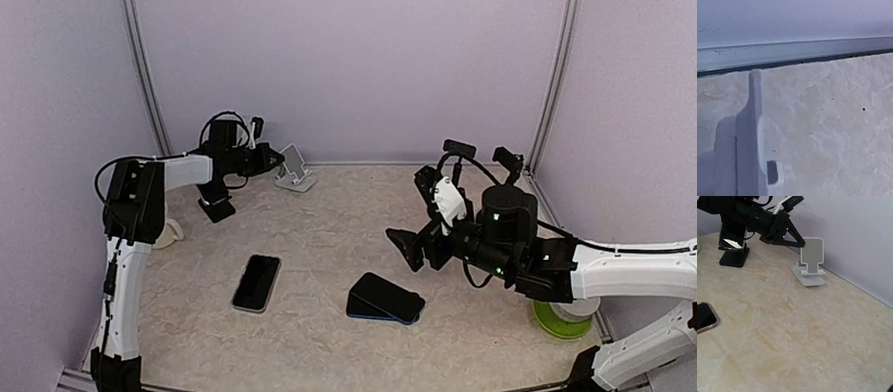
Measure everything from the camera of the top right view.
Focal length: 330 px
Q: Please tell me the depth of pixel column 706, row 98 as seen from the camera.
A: 23.0 centimeters
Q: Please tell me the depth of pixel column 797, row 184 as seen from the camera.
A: 24.4 centimeters
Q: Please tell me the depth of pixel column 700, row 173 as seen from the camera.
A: 11.0 centimeters
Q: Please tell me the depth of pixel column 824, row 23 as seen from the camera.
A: 34.4 centimeters
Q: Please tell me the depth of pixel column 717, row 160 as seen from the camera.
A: 10.9 centimeters
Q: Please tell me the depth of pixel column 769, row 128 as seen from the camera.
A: 25.2 centimeters
